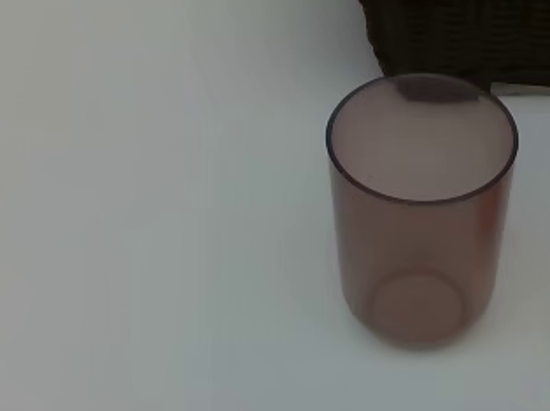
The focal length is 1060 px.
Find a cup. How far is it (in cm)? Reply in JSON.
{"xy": [419, 210], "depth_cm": 36.8}
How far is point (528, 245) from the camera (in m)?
0.48
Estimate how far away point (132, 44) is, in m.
0.55
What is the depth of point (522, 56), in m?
0.52
